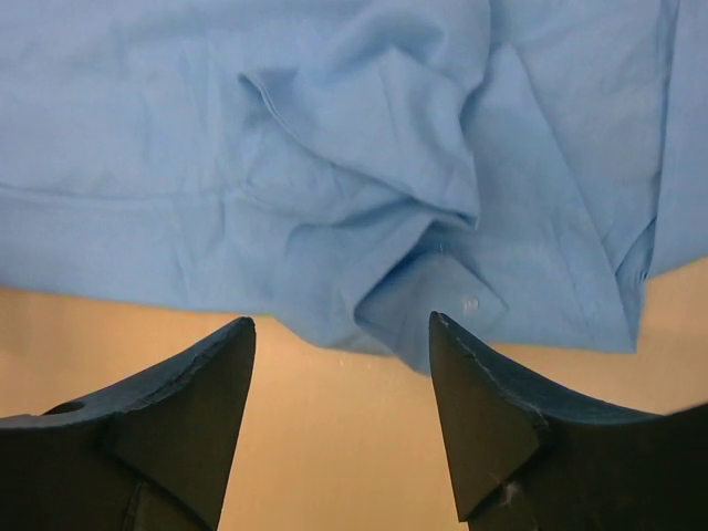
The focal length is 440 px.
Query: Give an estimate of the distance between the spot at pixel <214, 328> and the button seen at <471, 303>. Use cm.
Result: 19.5 centimetres.
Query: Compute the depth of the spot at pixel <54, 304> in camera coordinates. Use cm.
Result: 39.4 centimetres.
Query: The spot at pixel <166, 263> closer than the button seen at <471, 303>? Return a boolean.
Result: False
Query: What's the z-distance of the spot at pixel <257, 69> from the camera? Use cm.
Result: 30.6 centimetres.
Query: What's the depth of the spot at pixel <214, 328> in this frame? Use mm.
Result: 337 millimetres.
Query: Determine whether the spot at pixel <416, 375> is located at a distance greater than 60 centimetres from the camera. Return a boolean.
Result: False
